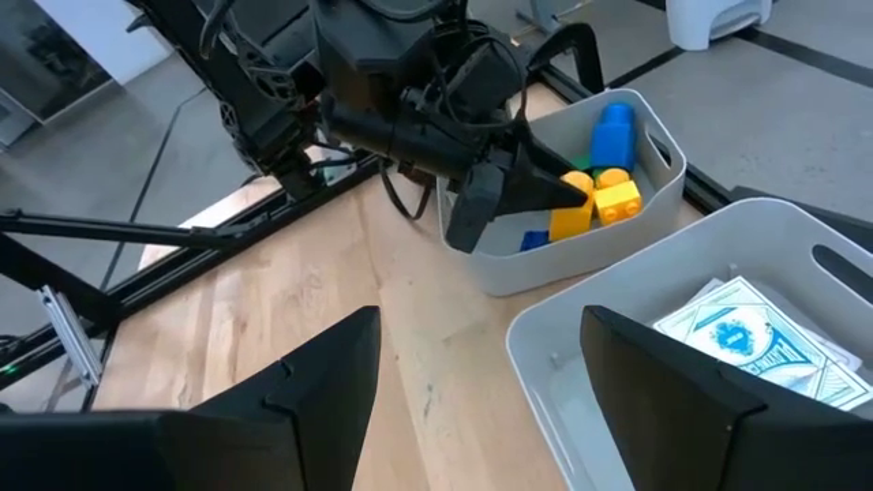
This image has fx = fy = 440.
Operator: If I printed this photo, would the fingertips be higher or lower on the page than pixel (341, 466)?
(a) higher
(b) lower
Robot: a
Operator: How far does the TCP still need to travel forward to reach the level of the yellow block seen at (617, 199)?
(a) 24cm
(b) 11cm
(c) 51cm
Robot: a
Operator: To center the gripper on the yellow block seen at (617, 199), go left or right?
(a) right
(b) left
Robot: a
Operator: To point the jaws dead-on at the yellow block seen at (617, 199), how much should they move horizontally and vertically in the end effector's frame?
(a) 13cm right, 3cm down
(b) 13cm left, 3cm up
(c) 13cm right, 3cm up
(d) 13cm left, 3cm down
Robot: a
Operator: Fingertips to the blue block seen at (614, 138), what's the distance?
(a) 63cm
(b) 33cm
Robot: b
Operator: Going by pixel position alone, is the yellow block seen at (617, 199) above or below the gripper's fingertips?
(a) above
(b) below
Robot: a
